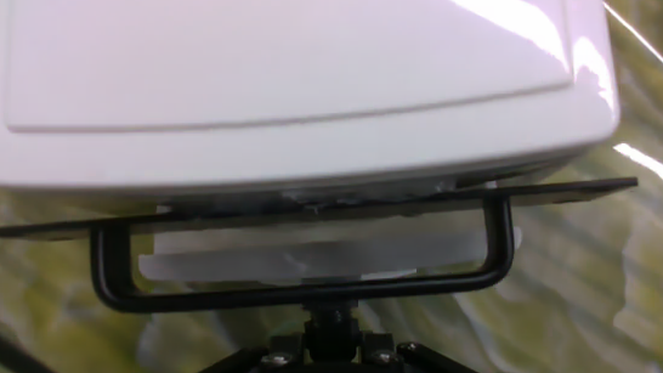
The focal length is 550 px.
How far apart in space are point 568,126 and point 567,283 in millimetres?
211

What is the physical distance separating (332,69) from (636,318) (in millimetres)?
268

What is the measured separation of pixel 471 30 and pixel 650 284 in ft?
0.819

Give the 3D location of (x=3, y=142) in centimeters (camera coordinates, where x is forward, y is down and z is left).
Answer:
(14.8, -1.2, 8.7)

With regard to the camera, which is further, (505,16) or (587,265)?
(587,265)

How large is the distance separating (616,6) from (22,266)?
40.7 cm

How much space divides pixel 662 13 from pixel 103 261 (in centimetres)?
35.1

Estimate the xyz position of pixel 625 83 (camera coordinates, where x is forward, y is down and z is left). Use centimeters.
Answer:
(33.8, -6.4, -18.2)

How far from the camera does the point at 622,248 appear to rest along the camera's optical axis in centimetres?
32.2

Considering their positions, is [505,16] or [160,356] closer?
[505,16]

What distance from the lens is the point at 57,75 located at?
5.86 inches

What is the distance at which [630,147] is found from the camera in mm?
331

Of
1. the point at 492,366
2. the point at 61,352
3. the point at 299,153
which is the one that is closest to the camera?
the point at 299,153

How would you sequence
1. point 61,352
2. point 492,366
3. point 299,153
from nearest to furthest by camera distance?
1. point 299,153
2. point 492,366
3. point 61,352

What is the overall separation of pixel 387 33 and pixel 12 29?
4.01 inches

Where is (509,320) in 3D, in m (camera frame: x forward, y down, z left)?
(0.320, 0.078, -0.104)

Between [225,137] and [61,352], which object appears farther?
[61,352]

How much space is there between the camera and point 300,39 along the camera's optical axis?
0.475 feet

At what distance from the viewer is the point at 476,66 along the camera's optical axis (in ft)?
0.462

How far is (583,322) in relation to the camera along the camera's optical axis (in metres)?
0.316

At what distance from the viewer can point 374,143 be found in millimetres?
133

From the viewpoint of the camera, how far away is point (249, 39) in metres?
0.146

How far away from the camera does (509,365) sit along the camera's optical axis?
1.035ft
